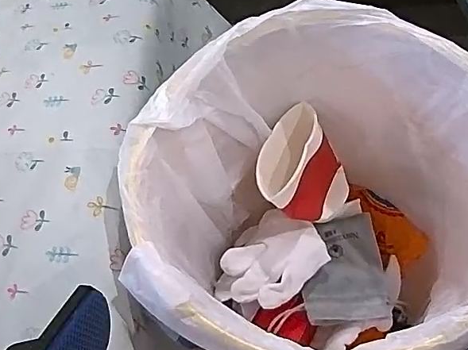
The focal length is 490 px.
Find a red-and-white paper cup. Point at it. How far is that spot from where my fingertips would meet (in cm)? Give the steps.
Where the fingertips would meet: pixel (313, 290), depth ~ 12.9 cm
Red-and-white paper cup: pixel (299, 170), depth ~ 36.7 cm
Forward = object depth - fingertip depth = 36.7 - 12.9 = 23.8 cm
Right of the fingertips ~ -0.8 cm
Down from the fingertips ~ -2.5 cm
Total distance = sqrt(forward**2 + right**2 + down**2) = sqrt(23.8**2 + (-0.8)**2 + (-2.5)**2) = 23.9 cm
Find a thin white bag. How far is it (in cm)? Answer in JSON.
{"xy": [423, 124], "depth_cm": 38.9}
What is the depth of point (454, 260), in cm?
39.3
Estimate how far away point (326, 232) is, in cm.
42.2
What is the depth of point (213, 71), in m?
0.325
